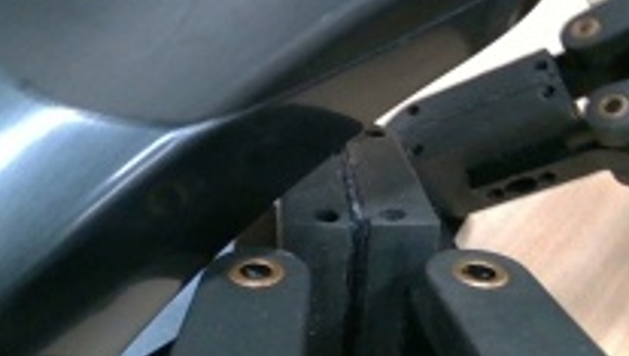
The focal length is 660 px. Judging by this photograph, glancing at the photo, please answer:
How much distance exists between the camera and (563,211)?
0.601ft

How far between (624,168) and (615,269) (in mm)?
64

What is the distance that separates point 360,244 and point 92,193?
35 mm

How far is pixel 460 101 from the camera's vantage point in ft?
0.454

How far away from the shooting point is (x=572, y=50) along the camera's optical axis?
127mm

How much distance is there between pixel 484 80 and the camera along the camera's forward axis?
13.7 cm

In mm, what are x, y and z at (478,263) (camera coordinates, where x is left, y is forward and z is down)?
(-19, 79, 10)

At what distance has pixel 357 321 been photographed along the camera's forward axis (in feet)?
0.283

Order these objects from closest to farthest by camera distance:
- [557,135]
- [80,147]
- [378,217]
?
[80,147]
[378,217]
[557,135]

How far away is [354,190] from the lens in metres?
0.091

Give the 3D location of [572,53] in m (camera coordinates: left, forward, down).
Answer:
(-0.049, 0.127, -0.024)

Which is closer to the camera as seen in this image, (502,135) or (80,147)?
(80,147)

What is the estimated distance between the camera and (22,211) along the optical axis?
6.1 cm

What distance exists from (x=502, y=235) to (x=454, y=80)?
60 millimetres

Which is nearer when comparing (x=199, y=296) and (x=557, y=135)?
(x=199, y=296)

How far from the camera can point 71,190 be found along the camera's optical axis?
62 millimetres

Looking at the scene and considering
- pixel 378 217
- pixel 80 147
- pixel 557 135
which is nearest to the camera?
pixel 80 147

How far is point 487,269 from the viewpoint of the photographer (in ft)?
0.256

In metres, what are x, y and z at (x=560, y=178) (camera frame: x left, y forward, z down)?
(-0.047, 0.128, 0.000)

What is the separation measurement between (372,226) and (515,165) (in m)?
0.059

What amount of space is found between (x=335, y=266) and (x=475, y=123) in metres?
0.061

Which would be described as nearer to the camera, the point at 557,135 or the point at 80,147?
the point at 80,147
